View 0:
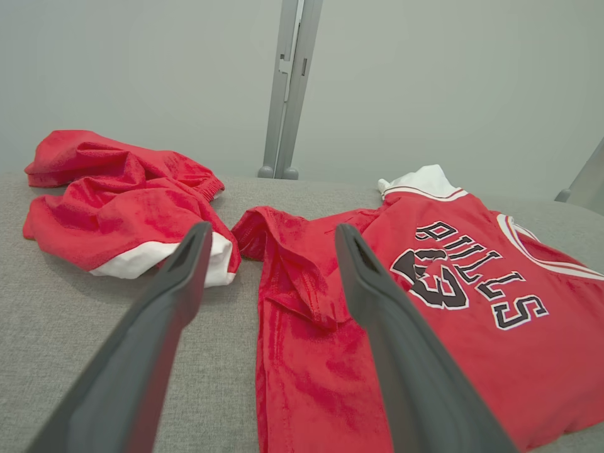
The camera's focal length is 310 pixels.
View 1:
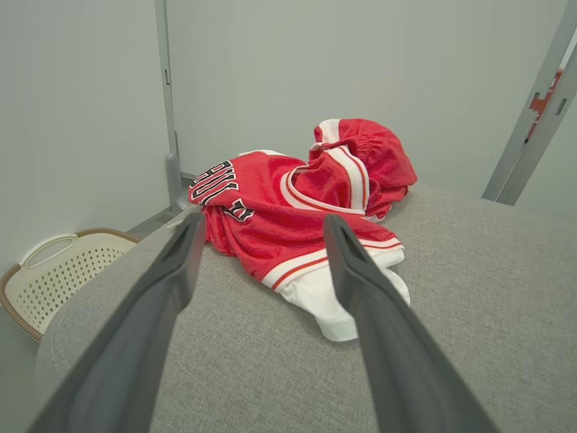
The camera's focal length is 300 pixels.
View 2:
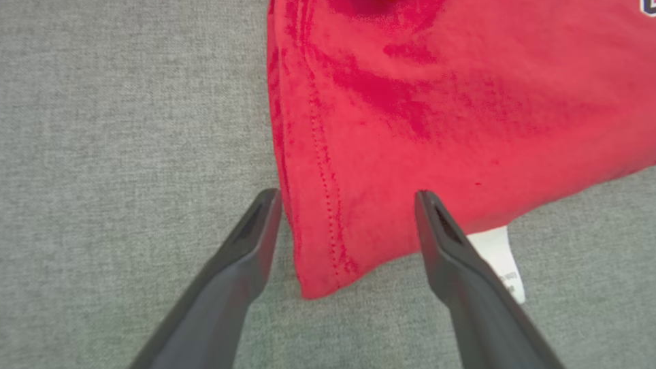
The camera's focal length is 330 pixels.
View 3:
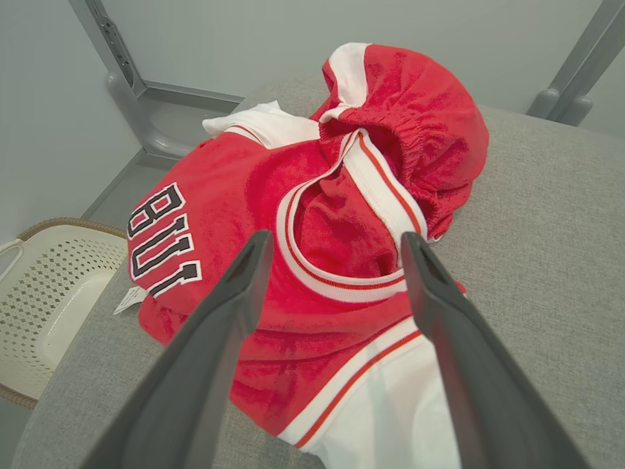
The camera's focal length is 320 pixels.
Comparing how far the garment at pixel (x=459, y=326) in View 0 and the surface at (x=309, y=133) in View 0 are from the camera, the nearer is the garment at pixel (x=459, y=326) in View 0.
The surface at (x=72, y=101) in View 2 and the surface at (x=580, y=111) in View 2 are 21.0 cm apart.
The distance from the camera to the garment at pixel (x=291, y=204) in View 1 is 30.6 cm.
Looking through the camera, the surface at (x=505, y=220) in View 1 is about 41.6 cm away.
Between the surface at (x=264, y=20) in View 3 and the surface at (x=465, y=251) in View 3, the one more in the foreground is the surface at (x=465, y=251) in View 3.
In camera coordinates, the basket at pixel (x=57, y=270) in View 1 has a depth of 57.8 cm.
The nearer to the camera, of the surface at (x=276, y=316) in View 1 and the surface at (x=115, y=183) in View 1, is the surface at (x=276, y=316) in View 1.
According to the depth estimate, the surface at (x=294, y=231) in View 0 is 28.5 cm from the camera.
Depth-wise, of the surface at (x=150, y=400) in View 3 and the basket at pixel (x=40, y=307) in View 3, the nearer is the surface at (x=150, y=400) in View 3.
